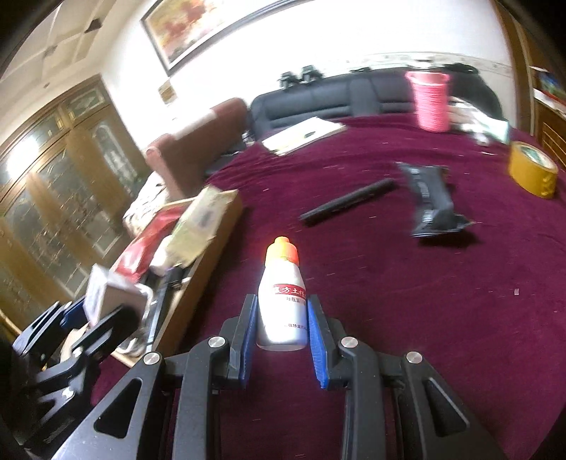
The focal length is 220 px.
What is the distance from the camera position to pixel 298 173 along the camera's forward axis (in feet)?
1.314

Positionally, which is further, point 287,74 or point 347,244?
point 287,74

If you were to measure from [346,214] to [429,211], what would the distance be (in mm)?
111

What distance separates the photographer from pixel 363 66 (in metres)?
1.054

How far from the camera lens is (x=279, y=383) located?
155 mm

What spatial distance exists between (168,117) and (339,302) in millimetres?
2863

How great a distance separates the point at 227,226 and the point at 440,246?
0.930ft

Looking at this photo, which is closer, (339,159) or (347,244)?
(347,244)

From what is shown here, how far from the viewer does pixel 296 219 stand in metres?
0.300

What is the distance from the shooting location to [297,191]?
1.162ft

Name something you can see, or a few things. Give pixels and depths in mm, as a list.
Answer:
- cardboard box (209, 248): 271 mm
- orange cap (282, 253): 132 mm

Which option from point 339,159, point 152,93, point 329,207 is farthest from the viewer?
point 152,93

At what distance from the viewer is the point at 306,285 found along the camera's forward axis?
0.719ft

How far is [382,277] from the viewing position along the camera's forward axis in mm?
191

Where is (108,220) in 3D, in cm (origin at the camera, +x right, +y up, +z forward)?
(-238.3, 32.5, 231.8)

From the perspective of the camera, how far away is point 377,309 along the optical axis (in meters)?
0.171

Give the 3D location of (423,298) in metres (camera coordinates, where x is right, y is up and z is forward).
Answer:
(0.128, -0.048, 0.159)

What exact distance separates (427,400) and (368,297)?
140mm
